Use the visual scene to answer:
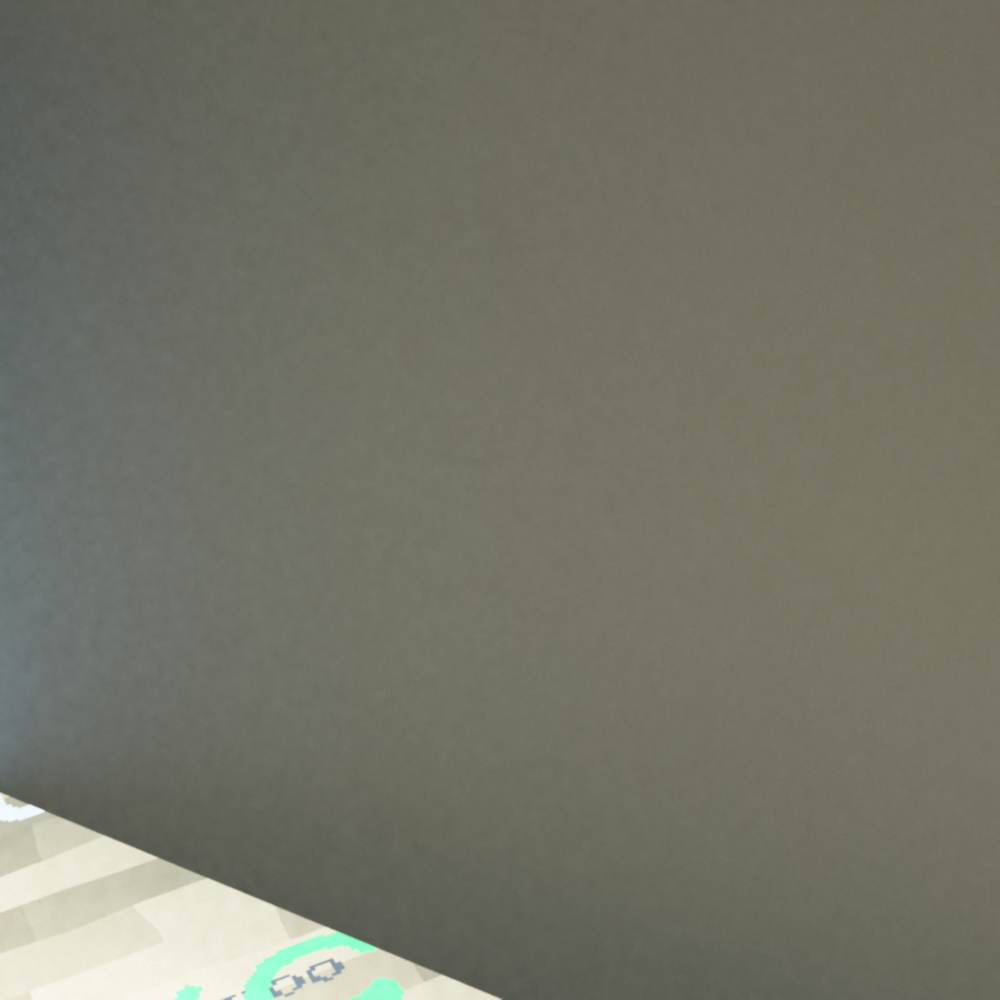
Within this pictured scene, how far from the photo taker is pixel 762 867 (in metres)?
0.360

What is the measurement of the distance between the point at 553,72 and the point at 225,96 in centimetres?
5.7

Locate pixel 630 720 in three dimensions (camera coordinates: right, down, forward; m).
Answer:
(0.016, 0.027, 0.365)

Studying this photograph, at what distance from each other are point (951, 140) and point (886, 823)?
0.087 metres

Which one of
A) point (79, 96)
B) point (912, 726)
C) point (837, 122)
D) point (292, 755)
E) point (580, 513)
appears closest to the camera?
point (837, 122)

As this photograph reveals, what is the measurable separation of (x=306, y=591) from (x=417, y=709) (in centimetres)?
2.2

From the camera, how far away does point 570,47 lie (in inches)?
12.65

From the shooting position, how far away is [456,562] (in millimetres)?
376

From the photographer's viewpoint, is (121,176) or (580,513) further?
(121,176)

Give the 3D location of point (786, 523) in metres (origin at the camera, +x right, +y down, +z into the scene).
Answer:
(0.031, 0.003, 0.330)

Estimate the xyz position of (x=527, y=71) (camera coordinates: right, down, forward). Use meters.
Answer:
(0.003, -0.047, 0.327)

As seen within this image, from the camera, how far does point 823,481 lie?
0.324 meters

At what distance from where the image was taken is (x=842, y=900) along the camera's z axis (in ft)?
1.156

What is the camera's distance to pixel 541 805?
1.266 ft

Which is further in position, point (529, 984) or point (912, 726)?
point (529, 984)

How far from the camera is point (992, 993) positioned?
34.1 cm

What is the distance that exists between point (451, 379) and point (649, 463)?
1.22 inches

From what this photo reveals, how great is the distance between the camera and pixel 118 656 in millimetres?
443

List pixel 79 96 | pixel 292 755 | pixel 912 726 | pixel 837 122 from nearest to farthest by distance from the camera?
pixel 837 122
pixel 912 726
pixel 79 96
pixel 292 755

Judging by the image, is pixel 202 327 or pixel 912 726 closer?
pixel 912 726

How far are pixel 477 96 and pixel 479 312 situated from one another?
0.028 meters

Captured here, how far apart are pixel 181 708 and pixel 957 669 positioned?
15.0 centimetres

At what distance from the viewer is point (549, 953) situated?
39.9 centimetres
